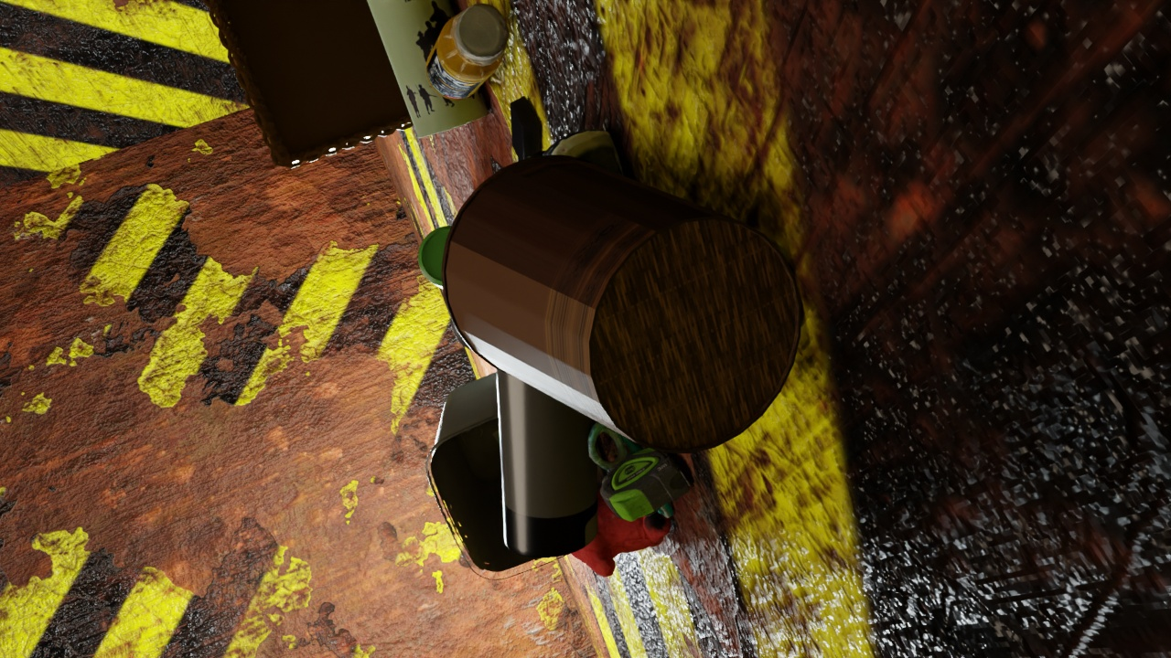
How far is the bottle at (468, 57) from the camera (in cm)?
69.3
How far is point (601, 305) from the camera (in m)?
0.350
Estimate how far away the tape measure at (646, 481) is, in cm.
66.9
